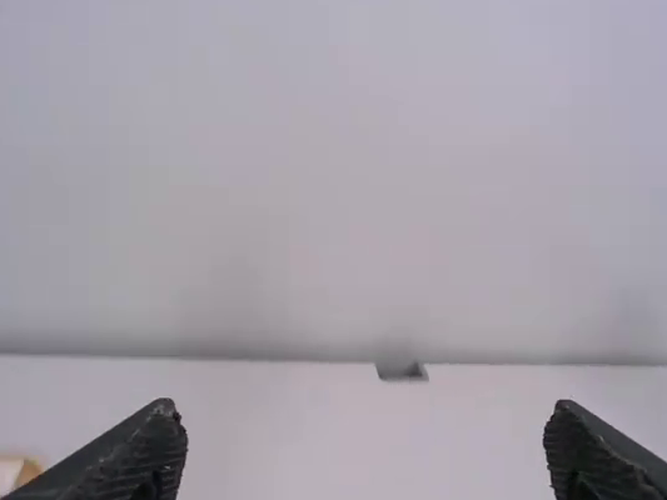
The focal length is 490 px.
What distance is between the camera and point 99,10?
1.300 feet

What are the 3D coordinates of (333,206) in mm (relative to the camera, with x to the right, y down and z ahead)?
(1, -46, 523)

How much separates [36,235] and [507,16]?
1.632 feet

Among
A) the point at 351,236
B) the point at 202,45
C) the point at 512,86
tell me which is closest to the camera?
the point at 202,45

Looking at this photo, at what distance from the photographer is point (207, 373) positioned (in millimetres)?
562

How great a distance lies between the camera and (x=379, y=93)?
466mm

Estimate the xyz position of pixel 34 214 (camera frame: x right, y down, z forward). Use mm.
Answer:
(-284, -34, 476)

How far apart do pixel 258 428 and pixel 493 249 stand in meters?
0.338

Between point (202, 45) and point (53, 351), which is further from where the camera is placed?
point (53, 351)

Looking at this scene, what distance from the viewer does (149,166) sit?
1.543 ft

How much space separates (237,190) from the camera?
49.7cm

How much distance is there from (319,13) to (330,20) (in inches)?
0.45

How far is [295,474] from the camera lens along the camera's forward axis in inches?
18.68

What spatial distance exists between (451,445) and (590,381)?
10.63 inches

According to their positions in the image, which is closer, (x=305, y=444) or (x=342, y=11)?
(x=342, y=11)

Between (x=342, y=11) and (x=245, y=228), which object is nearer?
(x=342, y=11)

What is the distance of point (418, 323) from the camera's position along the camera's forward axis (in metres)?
0.629

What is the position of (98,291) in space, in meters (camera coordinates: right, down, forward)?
(-0.251, 0.045, 0.534)

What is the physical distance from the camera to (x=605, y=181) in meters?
0.557

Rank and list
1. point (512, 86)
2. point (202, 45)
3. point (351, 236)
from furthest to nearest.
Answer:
point (351, 236) > point (512, 86) > point (202, 45)

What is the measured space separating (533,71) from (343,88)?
0.635 feet

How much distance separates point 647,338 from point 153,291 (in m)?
0.710

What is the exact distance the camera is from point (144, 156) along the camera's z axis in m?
0.464
